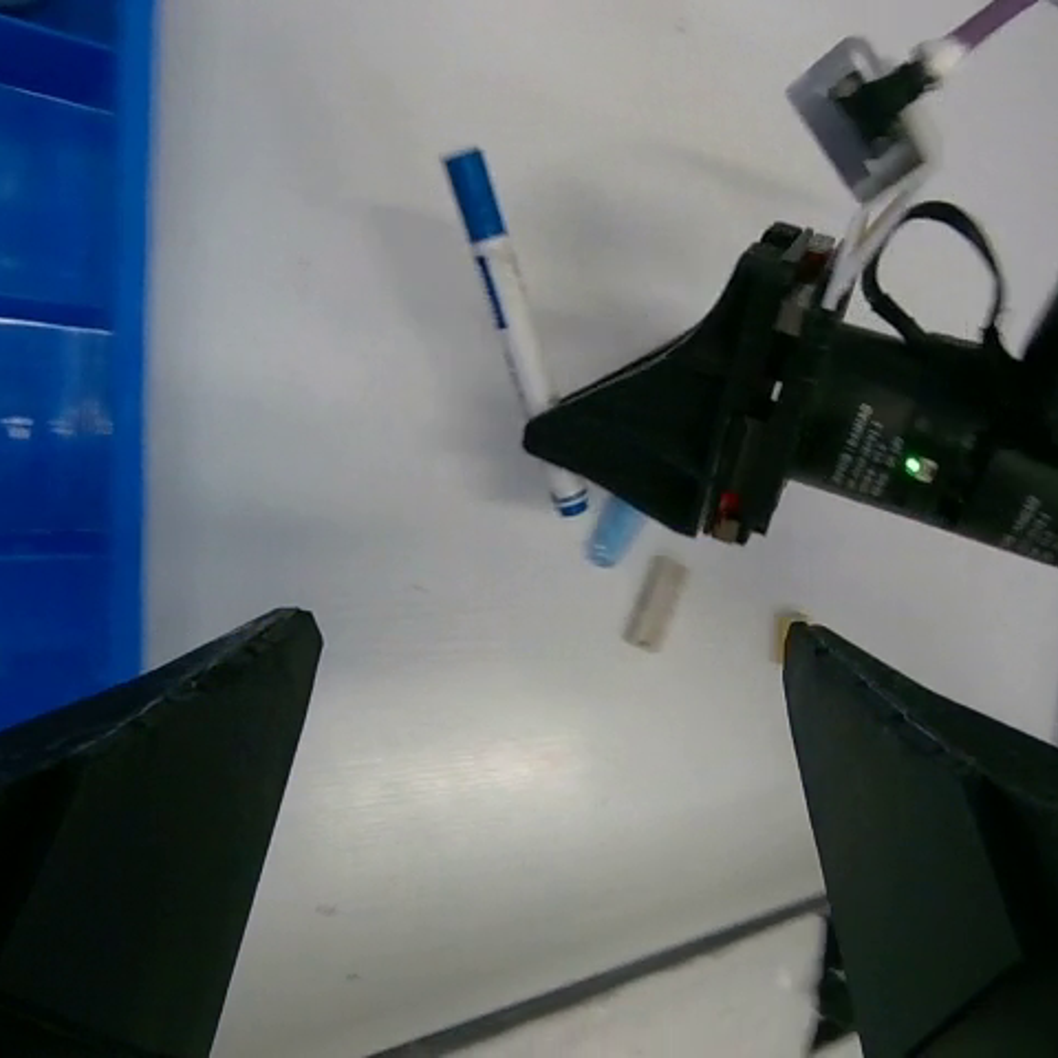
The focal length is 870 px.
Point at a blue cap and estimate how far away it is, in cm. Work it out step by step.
Position in the image: (470, 177)
Opposite edges: (462, 153), (489, 240)
Apparent size = √((489 - 462)² + (240 - 153)²) = 91 px
True size ≈ 3.0 cm
Depth = focal length · true size / apparent size = 870 · 3.0 / 91 = 28.7 cm
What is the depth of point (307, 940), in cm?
40.8
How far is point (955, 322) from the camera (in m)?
0.660
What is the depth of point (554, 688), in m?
0.477
